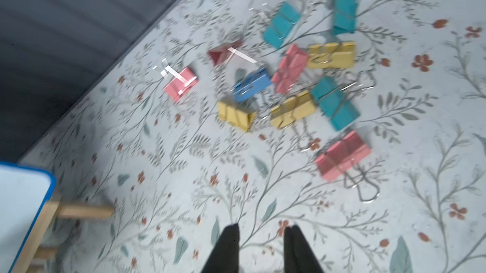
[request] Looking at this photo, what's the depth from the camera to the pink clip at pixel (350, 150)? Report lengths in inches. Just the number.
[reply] 8.5
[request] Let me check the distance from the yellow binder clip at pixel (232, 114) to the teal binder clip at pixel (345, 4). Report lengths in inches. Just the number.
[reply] 7.1
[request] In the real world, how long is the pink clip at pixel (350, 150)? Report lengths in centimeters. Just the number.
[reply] 5.1
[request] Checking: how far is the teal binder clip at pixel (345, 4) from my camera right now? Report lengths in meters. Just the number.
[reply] 0.254
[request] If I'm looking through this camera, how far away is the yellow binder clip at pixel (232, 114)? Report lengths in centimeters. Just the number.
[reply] 28.8
